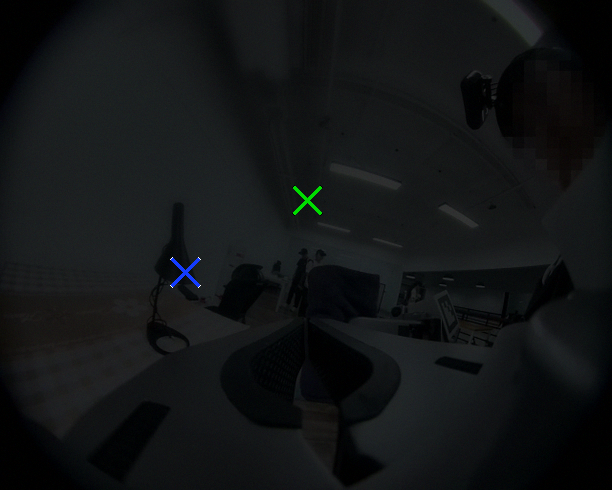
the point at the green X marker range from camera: 4.6m.
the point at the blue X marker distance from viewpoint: 0.4m.
